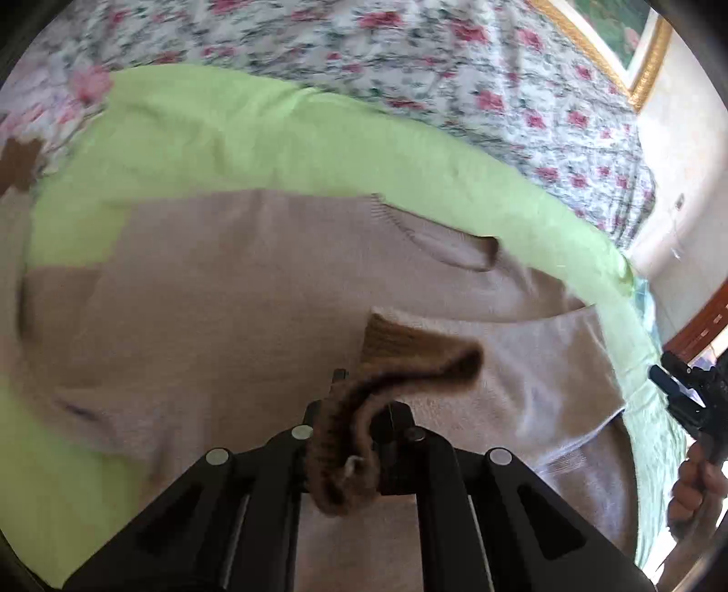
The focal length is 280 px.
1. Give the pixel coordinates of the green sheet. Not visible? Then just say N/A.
237,136
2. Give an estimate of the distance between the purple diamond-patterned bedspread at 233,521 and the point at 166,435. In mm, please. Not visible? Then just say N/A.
N/A
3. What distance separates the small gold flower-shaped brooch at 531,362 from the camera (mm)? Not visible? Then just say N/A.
N/A
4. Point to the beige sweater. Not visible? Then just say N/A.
218,291
